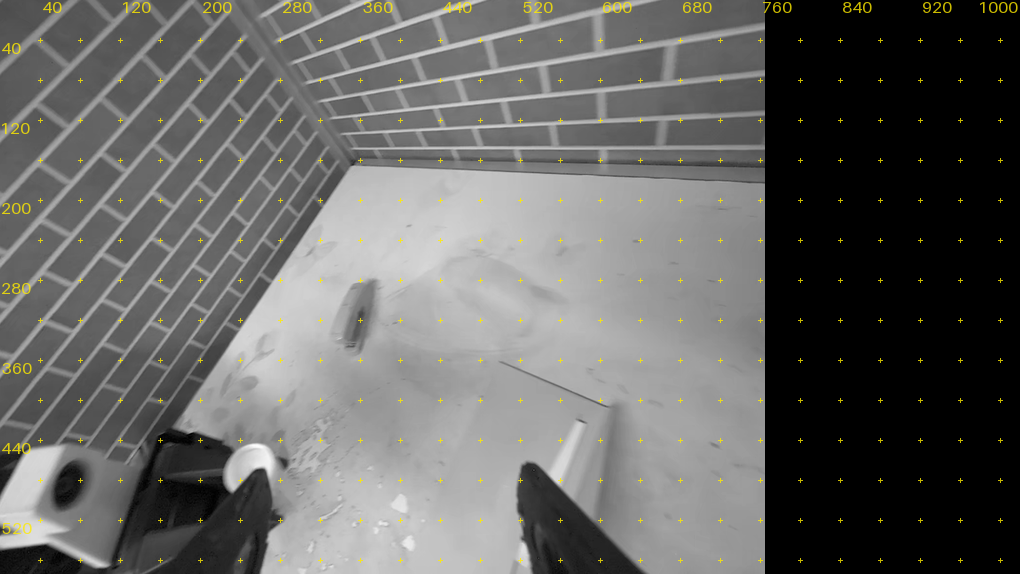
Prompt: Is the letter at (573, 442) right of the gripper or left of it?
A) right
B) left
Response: A

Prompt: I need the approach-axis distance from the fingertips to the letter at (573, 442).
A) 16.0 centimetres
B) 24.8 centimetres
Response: A

